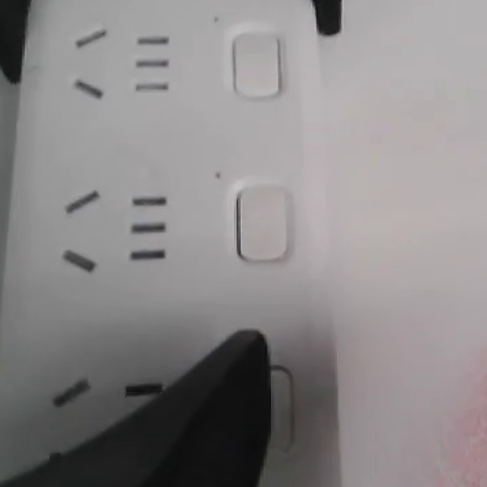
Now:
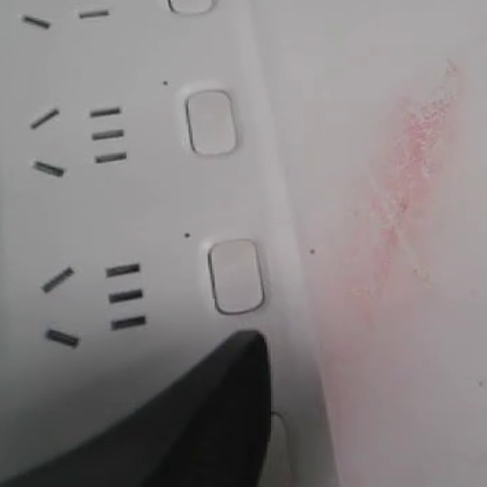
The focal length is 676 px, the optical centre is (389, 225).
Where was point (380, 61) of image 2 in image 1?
[461, 299]
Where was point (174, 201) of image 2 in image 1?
out of view
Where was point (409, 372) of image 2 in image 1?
out of view
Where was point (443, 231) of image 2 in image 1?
out of view
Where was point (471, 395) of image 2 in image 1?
out of view
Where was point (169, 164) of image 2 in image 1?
hidden
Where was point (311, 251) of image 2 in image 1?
out of view
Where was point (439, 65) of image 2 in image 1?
out of view
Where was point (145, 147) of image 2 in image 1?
hidden
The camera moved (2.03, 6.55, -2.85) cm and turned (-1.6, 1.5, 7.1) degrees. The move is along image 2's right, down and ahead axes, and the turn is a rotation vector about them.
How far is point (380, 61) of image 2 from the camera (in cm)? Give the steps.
Same point in image 1: (461, 299)
Lens distortion: small
Corrected for the turn = (461, 299) rotated by (1.6, -1.5, -7.1) degrees = (450, 272)
Parallax in y = 272 - 61 = 211 px
Pixels from centre = 272 - 225 = 47 px
Depth = (focal length × move down - pixels from centre × move ahead) / parallax = (676 × 6.55 - 47 × (-2.85)) / 211 = (4427.8 - (-133.95)) / 211 = 4561.75 / 211 = 21.6 cm
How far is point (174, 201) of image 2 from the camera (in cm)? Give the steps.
Same point in image 1: out of view, so can't triangulate
Estimated depth ≈ 16.6 cm
